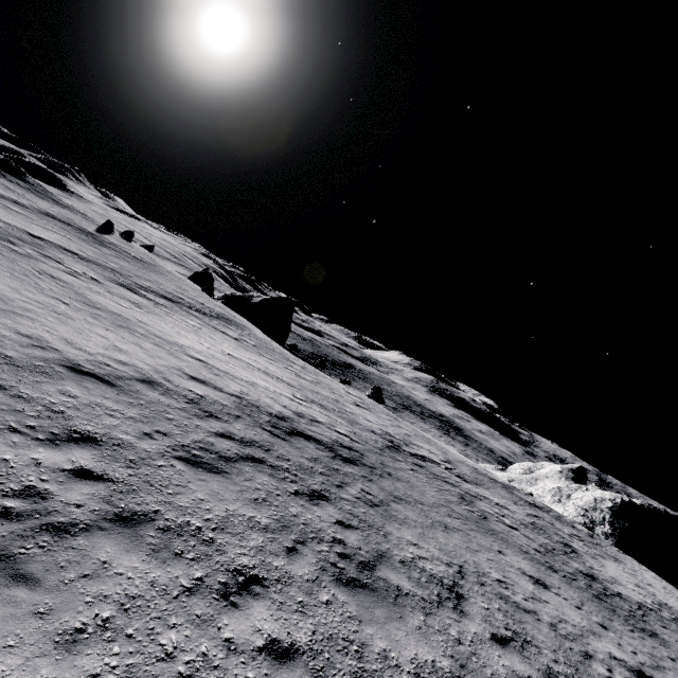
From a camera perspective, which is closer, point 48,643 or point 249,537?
point 48,643

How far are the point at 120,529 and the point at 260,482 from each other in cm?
363

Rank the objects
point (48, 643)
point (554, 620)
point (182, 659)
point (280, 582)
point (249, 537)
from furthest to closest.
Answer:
point (554, 620) > point (249, 537) > point (280, 582) > point (182, 659) > point (48, 643)

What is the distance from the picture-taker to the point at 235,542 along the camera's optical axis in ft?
20.0

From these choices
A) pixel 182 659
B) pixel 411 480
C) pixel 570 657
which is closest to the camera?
pixel 182 659

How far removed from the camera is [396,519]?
10648 millimetres

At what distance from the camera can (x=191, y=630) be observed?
4.29 meters

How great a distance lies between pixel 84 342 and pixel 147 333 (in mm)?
4451

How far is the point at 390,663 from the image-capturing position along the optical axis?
543 cm

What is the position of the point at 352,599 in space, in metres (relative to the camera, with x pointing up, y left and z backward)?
(-4.86, -0.25, -6.33)

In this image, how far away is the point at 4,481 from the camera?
4.82m

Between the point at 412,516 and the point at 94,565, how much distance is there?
965 cm

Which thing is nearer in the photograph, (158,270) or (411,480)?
(411,480)

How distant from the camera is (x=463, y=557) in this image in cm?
1062

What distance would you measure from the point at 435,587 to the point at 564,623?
5314mm

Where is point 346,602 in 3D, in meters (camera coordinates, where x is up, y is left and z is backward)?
(-4.80, -0.14, -6.18)

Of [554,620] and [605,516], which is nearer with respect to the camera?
[554,620]

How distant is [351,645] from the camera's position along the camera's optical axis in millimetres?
5355

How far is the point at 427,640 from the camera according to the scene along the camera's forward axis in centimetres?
638

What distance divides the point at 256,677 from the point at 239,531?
2.46 meters

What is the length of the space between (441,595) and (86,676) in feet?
23.9

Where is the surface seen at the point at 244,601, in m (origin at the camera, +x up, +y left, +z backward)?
(-3.93, 1.42, -5.08)

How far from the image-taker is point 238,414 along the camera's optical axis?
1177cm
